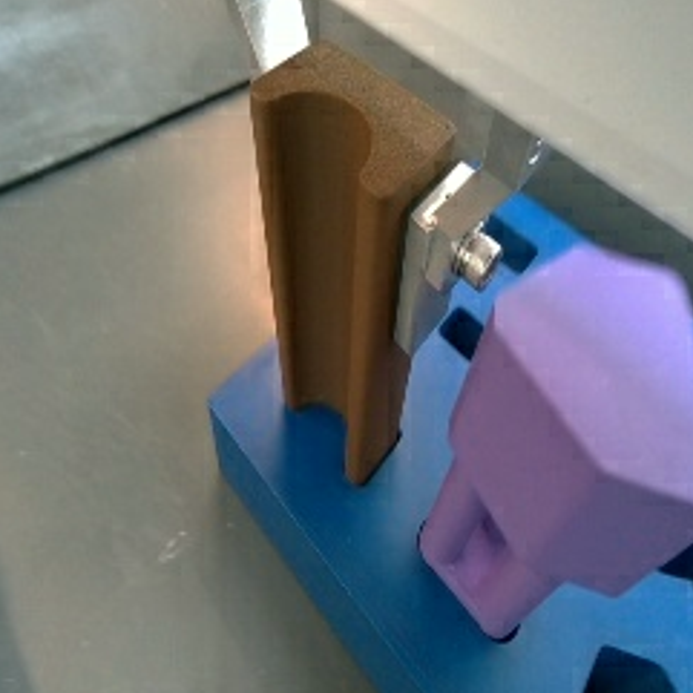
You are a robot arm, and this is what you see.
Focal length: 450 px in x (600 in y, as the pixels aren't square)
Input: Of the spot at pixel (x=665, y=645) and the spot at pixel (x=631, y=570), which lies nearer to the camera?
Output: spot at pixel (x=631, y=570)
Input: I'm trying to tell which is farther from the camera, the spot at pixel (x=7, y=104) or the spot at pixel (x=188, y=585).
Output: spot at pixel (x=7, y=104)
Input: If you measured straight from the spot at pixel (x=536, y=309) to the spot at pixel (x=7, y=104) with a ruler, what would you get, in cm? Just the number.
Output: 40.0
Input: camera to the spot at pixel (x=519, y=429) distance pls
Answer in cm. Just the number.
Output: 11.1
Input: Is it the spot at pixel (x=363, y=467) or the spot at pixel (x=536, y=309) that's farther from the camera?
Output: spot at pixel (x=363, y=467)
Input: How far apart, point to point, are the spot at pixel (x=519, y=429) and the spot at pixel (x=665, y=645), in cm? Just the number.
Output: 12.4
